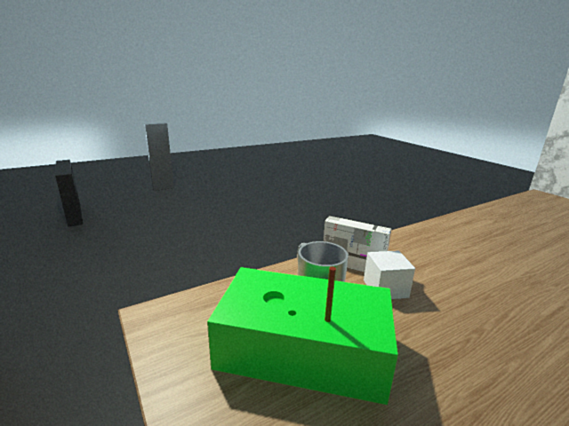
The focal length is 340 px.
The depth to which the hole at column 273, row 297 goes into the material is 0.3 inches.
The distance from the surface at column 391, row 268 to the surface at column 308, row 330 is 8.2 inches.
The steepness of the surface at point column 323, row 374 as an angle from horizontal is 90°.
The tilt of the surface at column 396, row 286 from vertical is 0°.
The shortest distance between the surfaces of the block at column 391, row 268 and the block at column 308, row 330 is 2.7 inches.
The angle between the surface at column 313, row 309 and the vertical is 90°.
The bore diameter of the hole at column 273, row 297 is 1.0 inches.
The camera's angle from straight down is 67°.
